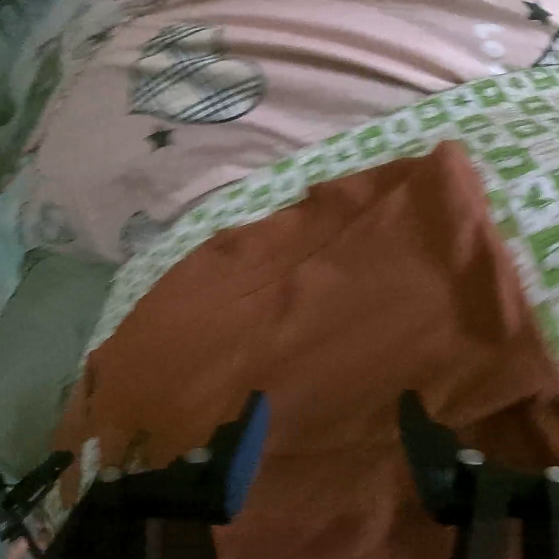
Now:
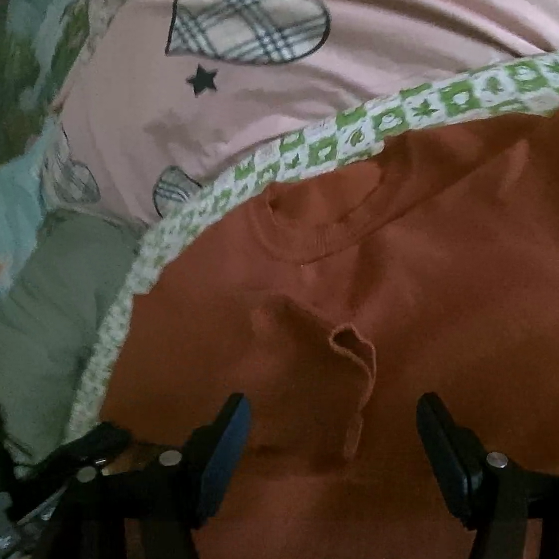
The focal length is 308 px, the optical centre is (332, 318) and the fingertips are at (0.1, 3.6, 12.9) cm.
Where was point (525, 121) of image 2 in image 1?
[407, 166]
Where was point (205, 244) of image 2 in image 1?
[169, 282]
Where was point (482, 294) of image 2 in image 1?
[377, 312]
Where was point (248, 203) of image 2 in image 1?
[203, 245]
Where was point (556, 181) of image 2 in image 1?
[427, 216]
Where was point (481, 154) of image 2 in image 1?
[375, 196]
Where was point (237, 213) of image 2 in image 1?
[194, 254]
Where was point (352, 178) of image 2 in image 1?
[283, 220]
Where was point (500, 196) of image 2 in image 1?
[390, 230]
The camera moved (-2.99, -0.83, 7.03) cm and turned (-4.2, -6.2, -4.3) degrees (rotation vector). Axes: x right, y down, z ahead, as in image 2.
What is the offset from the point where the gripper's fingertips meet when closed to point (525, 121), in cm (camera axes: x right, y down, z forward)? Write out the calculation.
Same point in image 1: (407, 166)
Lens distortion: too large to triangulate
Depth ≈ 14.6 cm
Right of the camera ≈ 13.2 cm
Down from the camera ≈ -13.4 cm
Offset = (right, down, depth) − fingertips = (13.2, -13.4, 14.6) − (0.1, 3.6, 12.9) = (13.1, -17.0, 1.7) cm
Is that point where the fingertips would close? no
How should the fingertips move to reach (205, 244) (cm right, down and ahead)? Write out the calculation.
Same point in image 1: (169, 282)
Lens distortion: too large to triangulate
Depth ≈ 32.1 cm
Right of the camera ≈ -14.3 cm
Down from the camera ≈ -8.4 cm
Offset = (right, down, depth) − fingertips = (-14.3, -8.4, 32.1) − (0.1, 3.6, 12.9) = (-14.4, -12.0, 19.2) cm
Is that point where the fingertips would close? no
